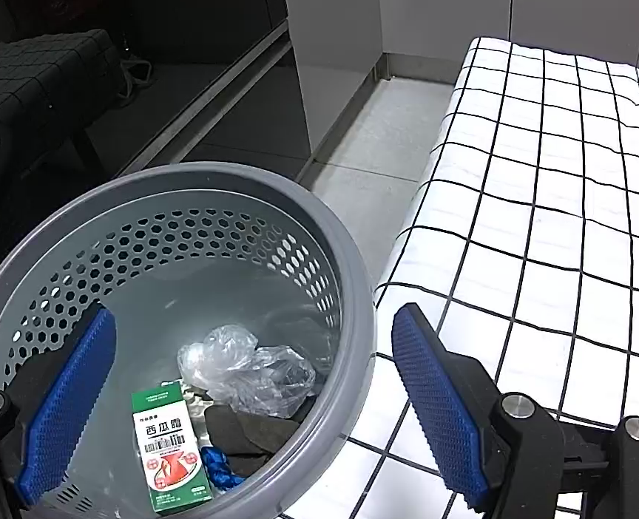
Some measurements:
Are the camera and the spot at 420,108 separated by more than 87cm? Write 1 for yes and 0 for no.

1

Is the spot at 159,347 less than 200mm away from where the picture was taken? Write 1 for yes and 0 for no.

0

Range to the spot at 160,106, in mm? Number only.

469

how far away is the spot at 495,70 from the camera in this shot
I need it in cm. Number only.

41.0

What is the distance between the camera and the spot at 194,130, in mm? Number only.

539

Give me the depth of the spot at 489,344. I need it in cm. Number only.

23.2

